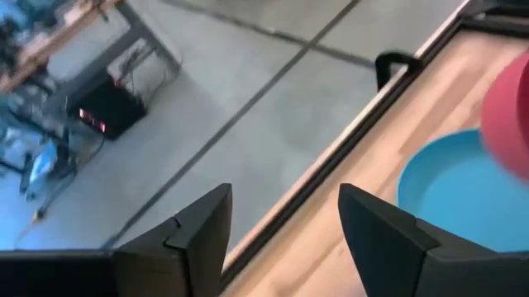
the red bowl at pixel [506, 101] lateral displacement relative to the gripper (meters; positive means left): -0.204
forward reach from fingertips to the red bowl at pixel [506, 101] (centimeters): 14.2
